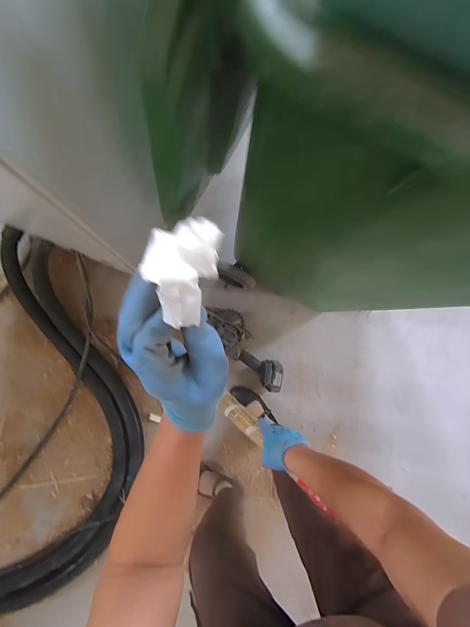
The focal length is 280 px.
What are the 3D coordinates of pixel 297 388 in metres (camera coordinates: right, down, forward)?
(0.257, 0.300, 1.254)

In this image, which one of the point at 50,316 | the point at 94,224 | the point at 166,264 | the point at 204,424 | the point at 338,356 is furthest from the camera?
the point at 338,356

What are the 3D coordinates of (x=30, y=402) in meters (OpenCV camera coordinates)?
(-0.831, 0.347, 1.134)

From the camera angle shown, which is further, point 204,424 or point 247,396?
point 247,396

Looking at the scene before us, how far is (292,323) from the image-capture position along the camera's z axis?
4.056 feet

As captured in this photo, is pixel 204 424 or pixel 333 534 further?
pixel 333 534

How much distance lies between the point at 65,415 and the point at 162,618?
99.8cm

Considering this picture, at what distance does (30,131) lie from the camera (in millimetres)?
299

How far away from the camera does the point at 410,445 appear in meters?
1.360

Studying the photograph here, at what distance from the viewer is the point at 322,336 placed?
126.7 centimetres

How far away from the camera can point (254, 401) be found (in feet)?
3.823

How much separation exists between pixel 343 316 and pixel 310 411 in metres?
0.421

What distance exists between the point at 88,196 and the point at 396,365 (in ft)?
4.592

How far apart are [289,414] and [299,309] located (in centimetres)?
43.7

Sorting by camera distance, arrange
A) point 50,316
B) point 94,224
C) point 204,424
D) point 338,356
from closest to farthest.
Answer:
1. point 204,424
2. point 94,224
3. point 50,316
4. point 338,356

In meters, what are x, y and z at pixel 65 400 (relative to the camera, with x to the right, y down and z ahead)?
(-0.687, 0.338, 1.136)

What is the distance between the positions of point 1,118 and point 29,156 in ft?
0.188

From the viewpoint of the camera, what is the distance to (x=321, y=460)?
0.506 metres

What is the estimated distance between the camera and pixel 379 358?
1368mm

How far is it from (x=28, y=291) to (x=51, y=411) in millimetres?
490

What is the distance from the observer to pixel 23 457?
42.88 inches

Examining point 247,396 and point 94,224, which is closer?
point 94,224

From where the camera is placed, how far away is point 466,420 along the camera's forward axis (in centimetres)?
138.9
